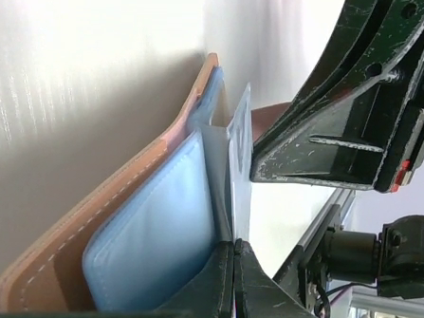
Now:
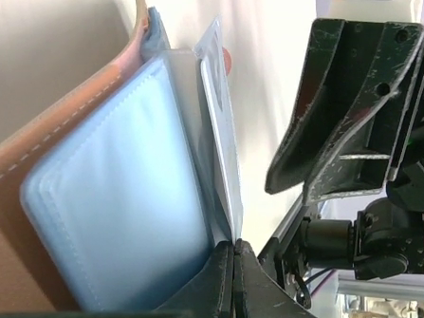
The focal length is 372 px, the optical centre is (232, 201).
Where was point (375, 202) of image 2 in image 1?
[404, 219]
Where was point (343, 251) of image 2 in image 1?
[367, 266]
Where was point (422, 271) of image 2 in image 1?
out of view
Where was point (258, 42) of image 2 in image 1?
[301, 47]
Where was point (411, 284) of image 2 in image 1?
out of view
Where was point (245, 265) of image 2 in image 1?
on the gripper
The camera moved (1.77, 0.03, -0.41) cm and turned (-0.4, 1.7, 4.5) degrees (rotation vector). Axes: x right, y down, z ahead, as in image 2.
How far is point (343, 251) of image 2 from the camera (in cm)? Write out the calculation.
Same point in image 1: (367, 266)
Lens distortion: small
Corrected for the turn = (367, 266) rotated by (0.4, -1.7, -4.5) degrees = (359, 252)
Shift in x = 359 - 343 = 16 px
Pixels from centre = 359 - 232 = 127 px
Depth = (focal length × move right - pixels from centre × move ahead) / shift = (372 × 1.77 - 127 × (-0.41)) / 16 = (658.44 - (-52.07)) / 16 = 710.51 / 16 = 44.4 cm
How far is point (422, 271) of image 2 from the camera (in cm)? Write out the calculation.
Same point in image 1: out of view, so can't triangulate
Depth ≈ 40.3 cm
